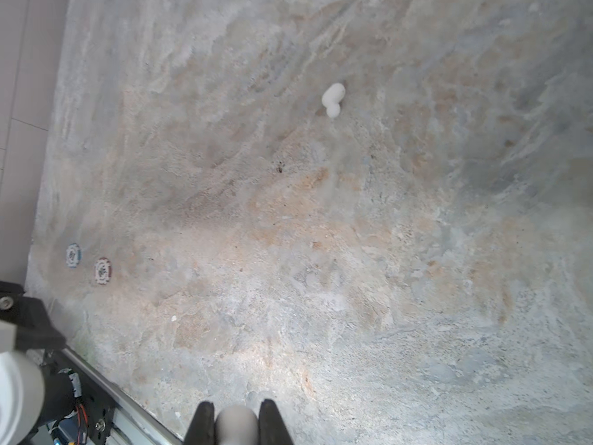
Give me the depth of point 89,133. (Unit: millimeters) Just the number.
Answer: 462
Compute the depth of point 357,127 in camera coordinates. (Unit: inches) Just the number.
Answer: 11.8
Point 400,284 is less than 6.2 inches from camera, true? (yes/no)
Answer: no
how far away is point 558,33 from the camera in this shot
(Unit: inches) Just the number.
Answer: 10.2
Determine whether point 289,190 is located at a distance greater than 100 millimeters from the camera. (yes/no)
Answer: yes
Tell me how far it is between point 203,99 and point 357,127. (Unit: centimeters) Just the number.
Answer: 19.6
